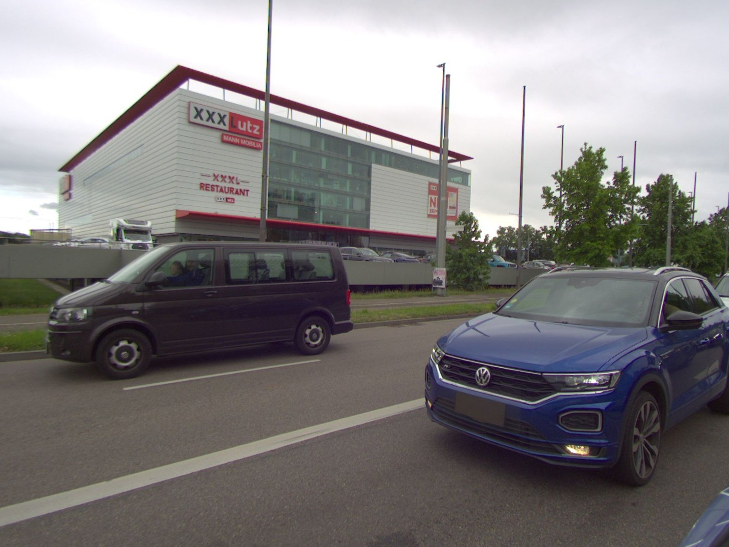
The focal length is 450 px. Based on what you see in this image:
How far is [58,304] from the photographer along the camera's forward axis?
21.2ft

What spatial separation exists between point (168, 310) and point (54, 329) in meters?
1.41

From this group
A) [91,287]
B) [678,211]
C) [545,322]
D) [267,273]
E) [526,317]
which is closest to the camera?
[545,322]

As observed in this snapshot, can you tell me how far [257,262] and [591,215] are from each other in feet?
100

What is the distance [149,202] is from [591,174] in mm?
70795

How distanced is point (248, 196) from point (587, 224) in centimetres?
5834

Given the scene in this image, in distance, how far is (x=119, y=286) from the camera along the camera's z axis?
634 cm

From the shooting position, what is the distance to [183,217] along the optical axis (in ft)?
222

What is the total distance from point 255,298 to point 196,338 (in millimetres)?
1071

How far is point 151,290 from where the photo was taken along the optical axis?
649cm

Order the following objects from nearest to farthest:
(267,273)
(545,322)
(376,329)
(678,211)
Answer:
(545,322) < (267,273) < (376,329) < (678,211)

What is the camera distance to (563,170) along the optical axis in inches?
1338

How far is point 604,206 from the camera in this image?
31.6m

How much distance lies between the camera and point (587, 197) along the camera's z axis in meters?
33.4

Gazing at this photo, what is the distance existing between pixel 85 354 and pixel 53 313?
101cm

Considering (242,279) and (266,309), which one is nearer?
(266,309)

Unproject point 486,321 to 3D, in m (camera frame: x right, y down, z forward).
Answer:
(1.12, 0.42, 4.15)

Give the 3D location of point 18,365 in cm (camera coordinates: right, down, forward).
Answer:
(-532, 136, 706)

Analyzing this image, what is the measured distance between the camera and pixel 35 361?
731 cm

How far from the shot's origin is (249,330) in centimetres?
734

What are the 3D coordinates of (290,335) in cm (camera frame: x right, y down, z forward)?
(-128, 103, 781)

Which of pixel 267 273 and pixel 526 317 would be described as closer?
pixel 526 317

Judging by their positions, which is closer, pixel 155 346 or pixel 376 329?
pixel 155 346
